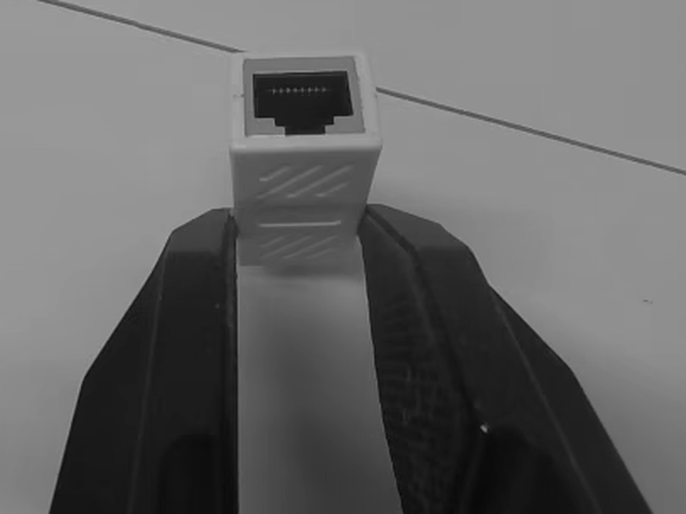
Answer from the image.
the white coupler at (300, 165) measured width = 0.020 m.
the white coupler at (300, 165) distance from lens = 0.091 m.
